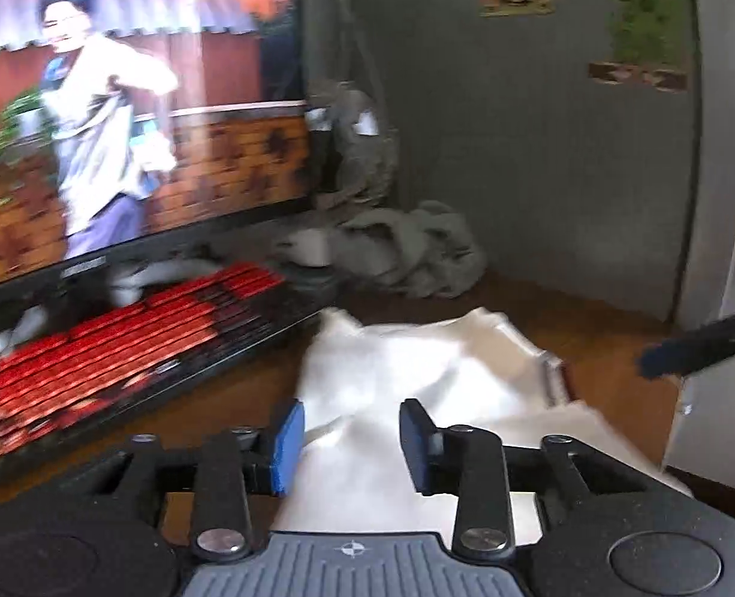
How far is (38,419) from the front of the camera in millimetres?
254

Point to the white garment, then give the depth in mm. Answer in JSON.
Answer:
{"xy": [415, 385], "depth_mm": 330}

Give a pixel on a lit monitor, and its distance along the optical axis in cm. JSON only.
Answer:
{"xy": [80, 103], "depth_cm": 32.4}

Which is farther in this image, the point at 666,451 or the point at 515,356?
the point at 515,356

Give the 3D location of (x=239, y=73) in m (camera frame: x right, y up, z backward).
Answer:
(-0.141, 0.253, -0.441)

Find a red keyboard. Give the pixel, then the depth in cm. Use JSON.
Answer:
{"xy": [127, 349], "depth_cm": 33.8}

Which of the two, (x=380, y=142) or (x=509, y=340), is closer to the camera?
(x=509, y=340)

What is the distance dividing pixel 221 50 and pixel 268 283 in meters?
0.27

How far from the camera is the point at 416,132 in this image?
1.873 feet

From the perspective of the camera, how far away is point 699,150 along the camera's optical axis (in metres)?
0.35

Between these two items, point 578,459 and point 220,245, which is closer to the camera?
point 578,459

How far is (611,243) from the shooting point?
45.4 centimetres

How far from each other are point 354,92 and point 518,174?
244 mm

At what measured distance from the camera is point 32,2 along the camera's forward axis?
25.2 centimetres

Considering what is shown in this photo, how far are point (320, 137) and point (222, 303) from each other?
0.28 m

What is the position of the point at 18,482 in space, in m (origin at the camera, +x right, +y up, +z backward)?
(-0.246, -0.129, -0.224)

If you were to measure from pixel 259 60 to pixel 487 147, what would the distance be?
0.29 metres

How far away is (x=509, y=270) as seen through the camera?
557mm

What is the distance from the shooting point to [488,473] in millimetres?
80

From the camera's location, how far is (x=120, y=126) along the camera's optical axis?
1.183 ft

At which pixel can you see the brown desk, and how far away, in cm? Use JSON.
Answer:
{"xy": [613, 355], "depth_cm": 37.8}
